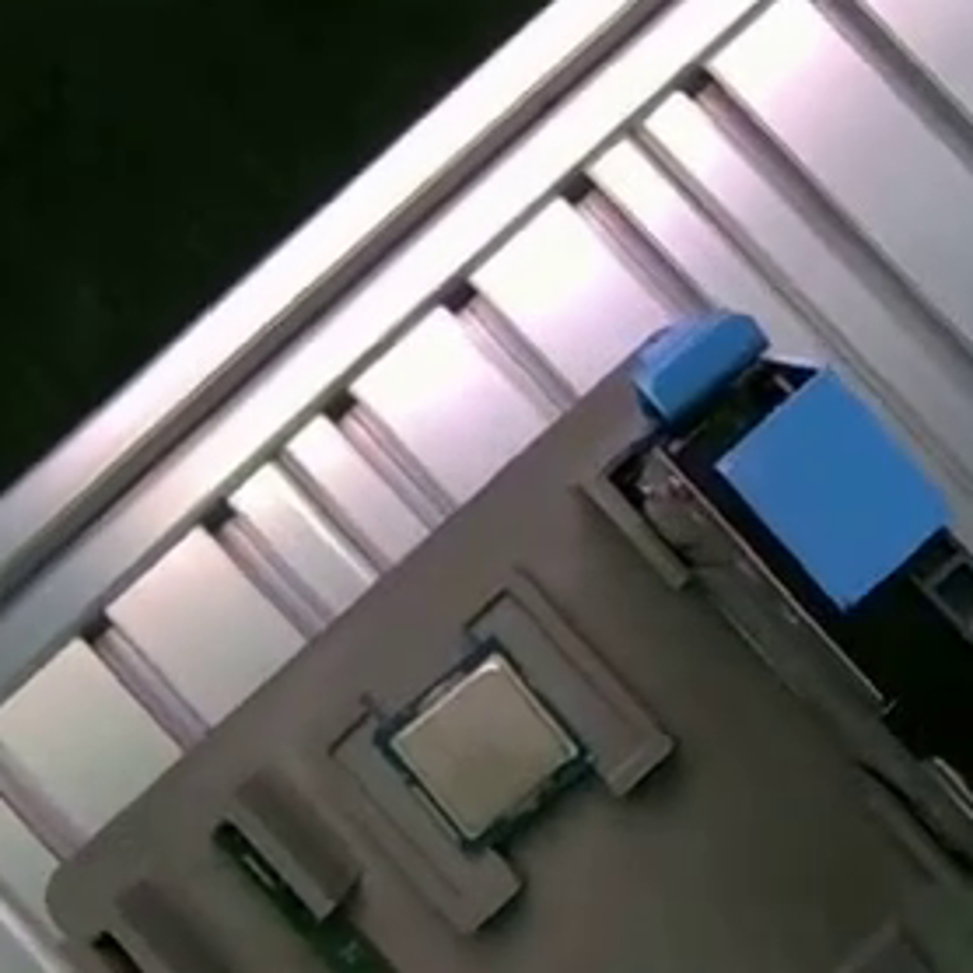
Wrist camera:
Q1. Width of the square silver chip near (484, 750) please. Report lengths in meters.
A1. 0.034

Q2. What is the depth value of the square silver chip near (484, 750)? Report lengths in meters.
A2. 0.313

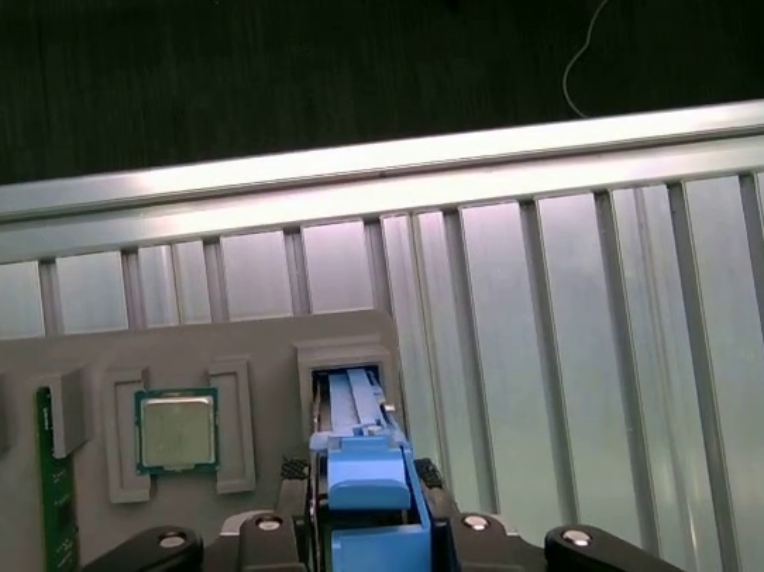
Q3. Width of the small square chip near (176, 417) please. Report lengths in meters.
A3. 0.035

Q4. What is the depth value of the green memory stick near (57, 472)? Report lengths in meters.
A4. 0.242

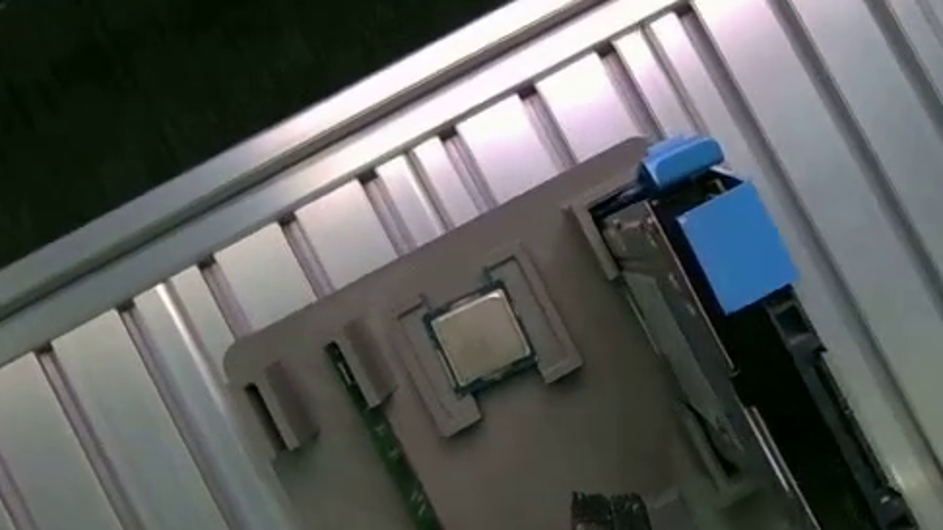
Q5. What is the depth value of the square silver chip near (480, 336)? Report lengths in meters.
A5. 0.312

